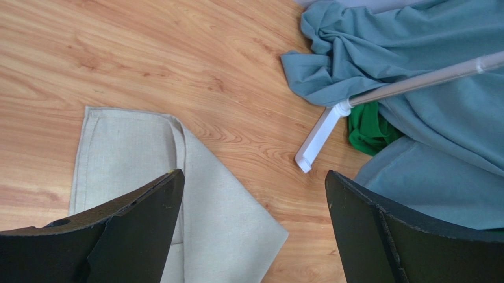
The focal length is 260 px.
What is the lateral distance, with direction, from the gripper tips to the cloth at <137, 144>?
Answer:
0.160 m left
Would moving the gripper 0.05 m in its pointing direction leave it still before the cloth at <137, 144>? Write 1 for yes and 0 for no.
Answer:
1
